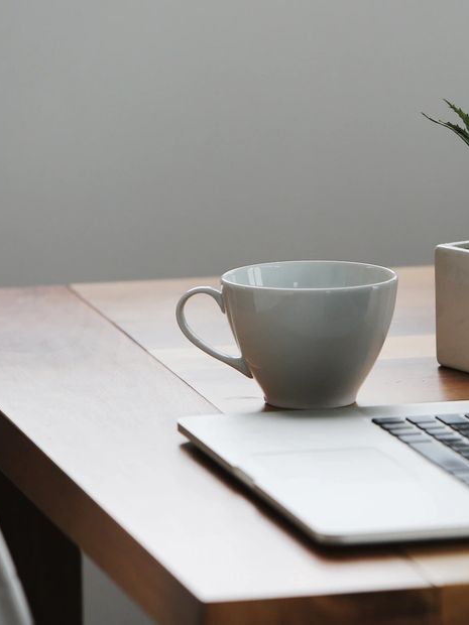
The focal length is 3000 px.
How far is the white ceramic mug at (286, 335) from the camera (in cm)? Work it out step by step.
Edge pixels: (175, 320), (392, 320)
Physical size ≈ 15.3 cm
Apparent size = 392 - 175 = 217 px
Depth = focal length · physical size / apparent size = 3000 · 15.3 / 217 = 211.5 cm
